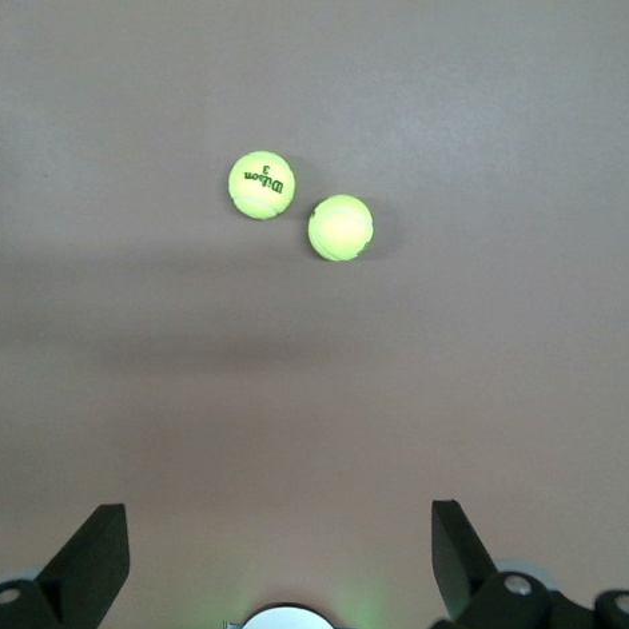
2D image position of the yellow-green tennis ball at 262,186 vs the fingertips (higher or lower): higher
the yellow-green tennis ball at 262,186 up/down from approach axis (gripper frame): up: 15.3 centimeters
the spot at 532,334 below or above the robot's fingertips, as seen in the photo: above
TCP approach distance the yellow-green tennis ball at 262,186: 36.8 centimeters
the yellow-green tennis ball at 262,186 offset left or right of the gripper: left: 3.7 centimeters
